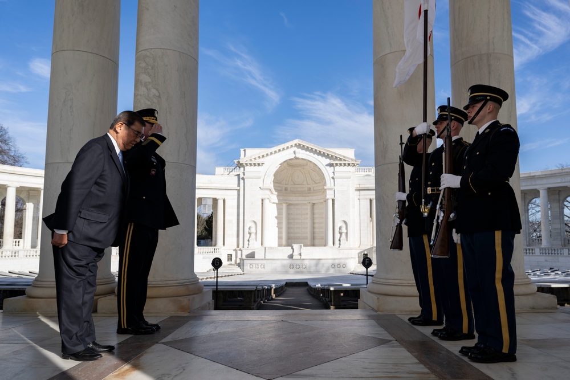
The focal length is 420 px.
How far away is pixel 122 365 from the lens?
4777 millimetres

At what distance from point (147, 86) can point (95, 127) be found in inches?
60.4

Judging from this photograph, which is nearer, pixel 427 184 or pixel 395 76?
pixel 427 184

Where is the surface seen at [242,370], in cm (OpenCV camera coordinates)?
(-45, 193, 454)

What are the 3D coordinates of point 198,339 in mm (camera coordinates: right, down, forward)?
(-1227, 2130, 6027)

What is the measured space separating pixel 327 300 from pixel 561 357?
1424cm

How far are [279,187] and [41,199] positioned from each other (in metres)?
29.1

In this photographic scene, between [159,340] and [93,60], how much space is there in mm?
6707

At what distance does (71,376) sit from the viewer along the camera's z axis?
4414 millimetres

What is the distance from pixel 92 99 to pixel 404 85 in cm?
693

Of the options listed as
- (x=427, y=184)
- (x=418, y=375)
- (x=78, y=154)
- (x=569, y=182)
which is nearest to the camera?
(x=418, y=375)

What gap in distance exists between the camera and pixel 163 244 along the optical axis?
8.95 metres

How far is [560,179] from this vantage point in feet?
147

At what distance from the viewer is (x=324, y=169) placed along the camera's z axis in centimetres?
5600

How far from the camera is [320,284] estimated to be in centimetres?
2423

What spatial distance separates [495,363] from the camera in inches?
187

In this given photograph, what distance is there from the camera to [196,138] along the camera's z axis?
384 inches

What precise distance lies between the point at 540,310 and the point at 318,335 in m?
5.19

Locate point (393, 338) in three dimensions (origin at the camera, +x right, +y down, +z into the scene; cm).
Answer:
(154, 212, 606)

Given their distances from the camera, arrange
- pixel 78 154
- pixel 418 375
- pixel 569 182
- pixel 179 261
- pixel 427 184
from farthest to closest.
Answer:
pixel 569 182 > pixel 179 261 > pixel 427 184 > pixel 78 154 > pixel 418 375

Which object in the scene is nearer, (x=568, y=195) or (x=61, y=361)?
(x=61, y=361)

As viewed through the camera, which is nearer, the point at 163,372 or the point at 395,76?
the point at 163,372

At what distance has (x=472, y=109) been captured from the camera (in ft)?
17.6
